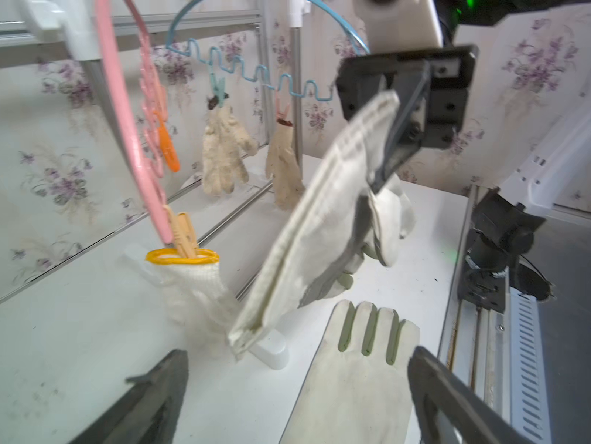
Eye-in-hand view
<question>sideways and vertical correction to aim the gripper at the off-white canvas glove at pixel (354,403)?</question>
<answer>right 70 mm, down 253 mm</answer>
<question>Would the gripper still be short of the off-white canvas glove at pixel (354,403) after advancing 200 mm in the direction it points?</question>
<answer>no</answer>
